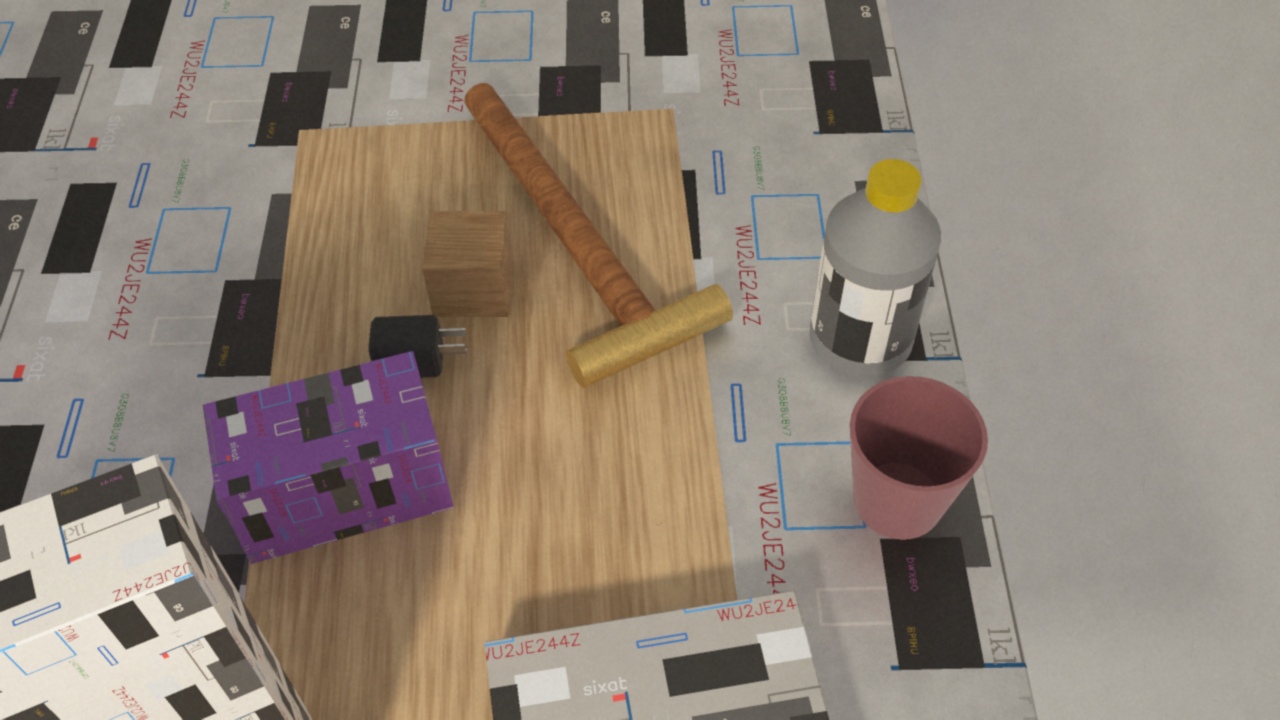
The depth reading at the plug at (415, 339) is 80.8cm.
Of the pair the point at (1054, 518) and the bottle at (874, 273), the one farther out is the point at (1054, 518).
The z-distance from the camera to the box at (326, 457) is 70.9cm.
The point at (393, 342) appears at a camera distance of 80.7cm.
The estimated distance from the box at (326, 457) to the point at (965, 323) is 147.1cm.
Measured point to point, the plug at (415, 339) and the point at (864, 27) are 47.0cm apart.
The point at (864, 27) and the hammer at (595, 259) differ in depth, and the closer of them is the hammer at (595, 259).
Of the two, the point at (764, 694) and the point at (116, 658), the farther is the point at (764, 694).
